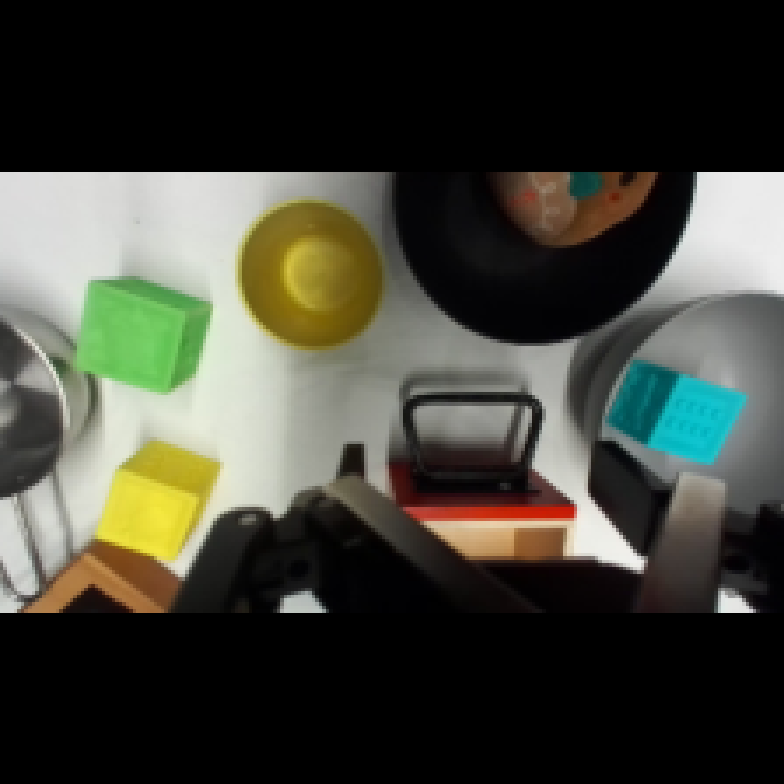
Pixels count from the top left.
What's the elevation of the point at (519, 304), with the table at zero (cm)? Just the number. 2.2
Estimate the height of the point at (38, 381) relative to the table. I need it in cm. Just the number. 0.0
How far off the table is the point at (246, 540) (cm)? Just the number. 24.2
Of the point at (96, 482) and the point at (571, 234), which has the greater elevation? point at (571, 234)
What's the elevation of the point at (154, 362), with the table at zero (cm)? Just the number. 5.1
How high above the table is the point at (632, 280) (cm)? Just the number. 5.5
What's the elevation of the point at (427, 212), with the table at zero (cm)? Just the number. 1.6
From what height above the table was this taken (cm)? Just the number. 32.7
